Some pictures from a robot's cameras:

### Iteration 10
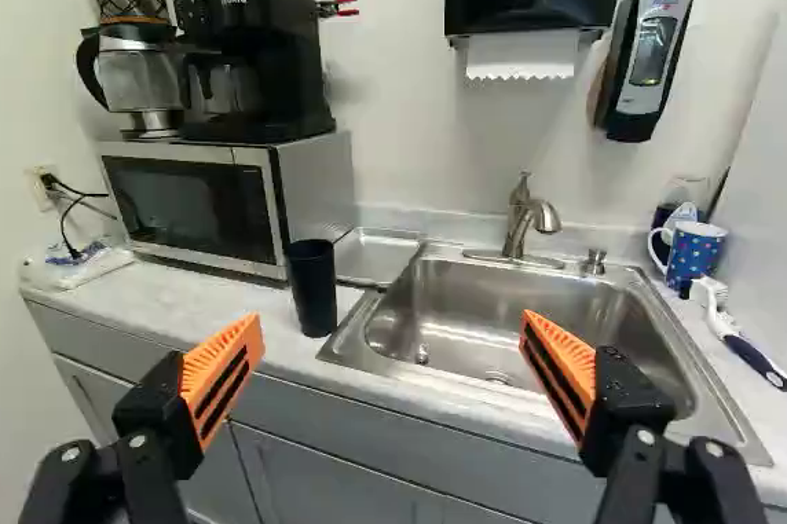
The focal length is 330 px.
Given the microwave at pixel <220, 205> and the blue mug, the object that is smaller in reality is the blue mug.
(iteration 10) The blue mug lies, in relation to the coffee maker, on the right side of it in the image.
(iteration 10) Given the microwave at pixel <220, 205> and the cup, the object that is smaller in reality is the cup.

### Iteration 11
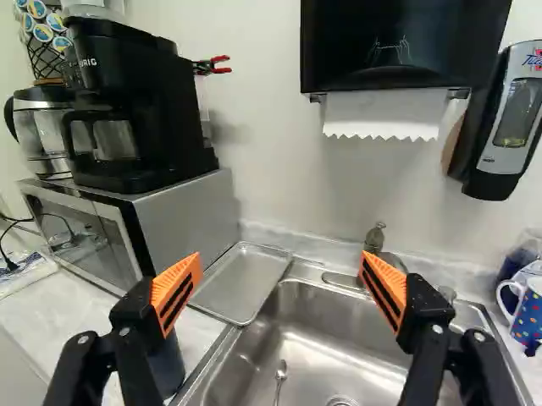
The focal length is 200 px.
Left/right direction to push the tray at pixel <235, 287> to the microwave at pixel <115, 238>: left.
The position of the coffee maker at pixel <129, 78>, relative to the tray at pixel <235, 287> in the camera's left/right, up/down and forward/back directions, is 162 millimeters left, 500 millimeters up and 238 millimeters back.
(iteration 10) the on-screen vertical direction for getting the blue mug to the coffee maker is up
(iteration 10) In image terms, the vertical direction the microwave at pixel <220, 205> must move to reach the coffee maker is up.
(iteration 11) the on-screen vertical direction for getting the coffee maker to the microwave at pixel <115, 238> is down
